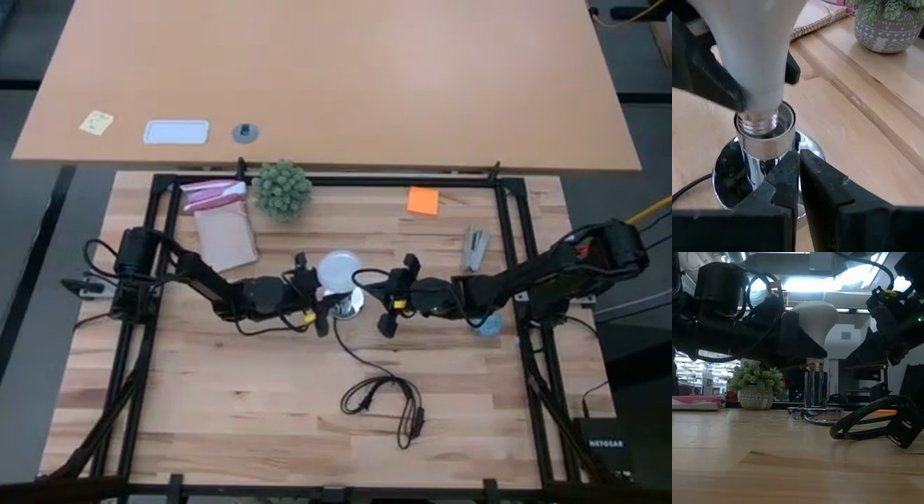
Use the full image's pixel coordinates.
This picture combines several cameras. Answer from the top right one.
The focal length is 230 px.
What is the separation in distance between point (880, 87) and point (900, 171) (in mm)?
125

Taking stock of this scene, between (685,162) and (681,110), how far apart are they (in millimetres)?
80

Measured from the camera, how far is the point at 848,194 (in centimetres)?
6.7

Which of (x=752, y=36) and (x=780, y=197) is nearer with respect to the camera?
(x=780, y=197)

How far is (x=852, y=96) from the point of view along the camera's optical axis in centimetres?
28.8

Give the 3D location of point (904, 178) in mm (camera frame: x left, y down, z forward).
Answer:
(-95, 47, 211)

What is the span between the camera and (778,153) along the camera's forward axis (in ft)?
0.474

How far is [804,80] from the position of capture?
309 millimetres

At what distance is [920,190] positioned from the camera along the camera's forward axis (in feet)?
0.666

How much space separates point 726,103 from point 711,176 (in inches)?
4.58

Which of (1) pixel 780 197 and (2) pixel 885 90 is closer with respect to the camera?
(1) pixel 780 197

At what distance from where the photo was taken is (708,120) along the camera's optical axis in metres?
0.254

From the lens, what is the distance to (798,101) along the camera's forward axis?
10.97 inches

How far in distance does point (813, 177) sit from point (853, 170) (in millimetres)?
142

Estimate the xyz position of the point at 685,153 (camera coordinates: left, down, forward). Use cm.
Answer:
(11.5, 2.8, 22.2)

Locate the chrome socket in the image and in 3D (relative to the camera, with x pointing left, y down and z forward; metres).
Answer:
[764,143], at (0.020, 0.010, 0.136)

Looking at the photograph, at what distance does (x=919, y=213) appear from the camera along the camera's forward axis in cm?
3.7

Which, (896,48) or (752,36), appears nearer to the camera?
(752,36)
